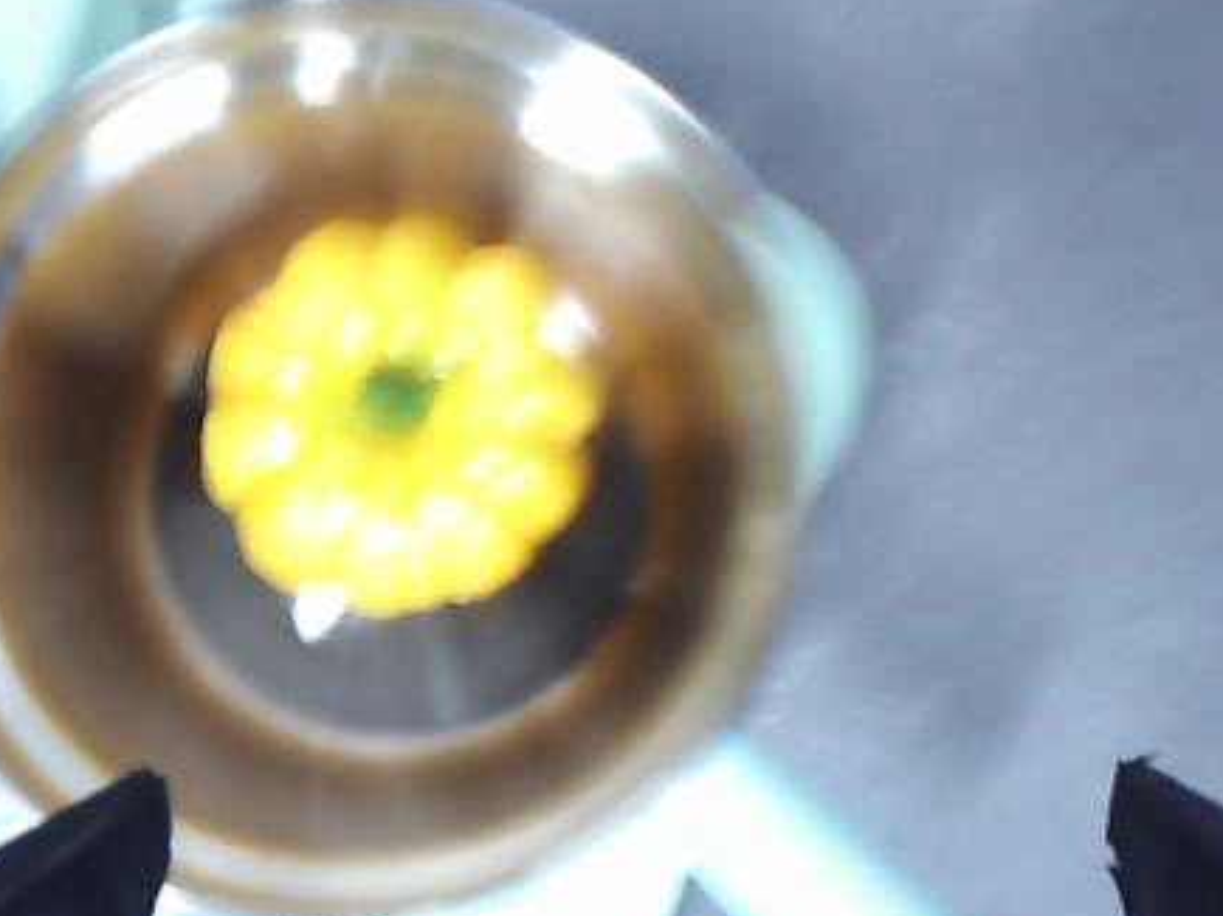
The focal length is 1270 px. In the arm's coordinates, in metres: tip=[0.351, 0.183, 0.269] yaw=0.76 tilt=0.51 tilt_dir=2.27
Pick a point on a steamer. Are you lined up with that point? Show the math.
Steamer: at (697, 646)
Spot straight below the gripper: (617, 752)
Offset right in the image ~ 0.015 m
Offset up in the image ~ 0.019 m
Image right, in the arm's axes = (cos(yaw), sin(yaw)) = (cos(0.76), sin(0.76)) = (0.725, 0.689)
Image up, in the arm's axes = (-sin(yaw), cos(yaw)) = (-0.689, 0.725)
Move = offset right * image right + offset up * image up = 0.015 * (0.725, 0.689) + 0.019 * (-0.689, 0.725) = (-0.002, 0.024) m
Target = tip + move = (0.351, 0.183) + (-0.002, 0.024) = (0.349, 0.207) m
Distance to move = sqrt((-0.002)**2 + 0.024**2) = 0.024 m
Lined up (within 0.02 m)? 0.024 >= 0.02, so no
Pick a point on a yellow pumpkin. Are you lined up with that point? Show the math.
Yellow pumpkin: at (398, 407)
Spot straight below the gripper: (617, 752)
Offset right in the image ~ -0.043 m
Offset up in the image ~ 0.065 m
Image right, in the arm's axes = (cos(yaw), sin(yaw)) = (cos(0.76), sin(0.76)) = (0.725, 0.689)
Image up, in the arm's axes = (-sin(yaw), cos(yaw)) = (-0.689, 0.725)
Move = offset right * image right + offset up * image up = -0.043 * (0.725, 0.689) + 0.065 * (-0.689, 0.725) = (-0.076, 0.017) m
Target = tip + move = (0.351, 0.183) + (-0.076, 0.017) = (0.275, 0.200) m
Distance to move = sqrt((-0.076)**2 + 0.017**2) = 0.078 m
Lined up (within 0.02 m)? 0.078 >= 0.02, so no
